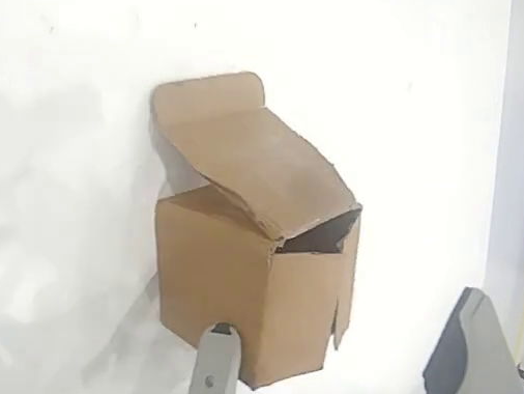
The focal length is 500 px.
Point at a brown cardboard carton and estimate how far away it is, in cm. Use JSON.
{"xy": [259, 249], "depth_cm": 22.5}
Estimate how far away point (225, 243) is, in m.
0.239
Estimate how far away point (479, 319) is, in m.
0.107
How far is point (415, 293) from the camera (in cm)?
58.1
